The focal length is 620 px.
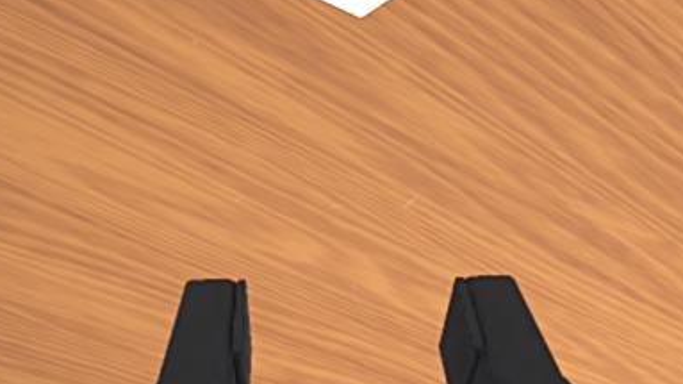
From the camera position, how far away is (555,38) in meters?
0.182

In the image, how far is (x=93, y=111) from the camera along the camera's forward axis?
0.185 meters

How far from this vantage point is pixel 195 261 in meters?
0.227

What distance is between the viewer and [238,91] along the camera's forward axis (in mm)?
185

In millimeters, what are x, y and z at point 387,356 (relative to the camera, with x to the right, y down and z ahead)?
(20, 72, 269)

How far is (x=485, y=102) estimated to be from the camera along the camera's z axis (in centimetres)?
19.3

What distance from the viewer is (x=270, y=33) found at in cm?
17.4

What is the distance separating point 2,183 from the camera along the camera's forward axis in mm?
199

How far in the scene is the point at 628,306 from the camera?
257mm

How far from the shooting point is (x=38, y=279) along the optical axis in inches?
8.96
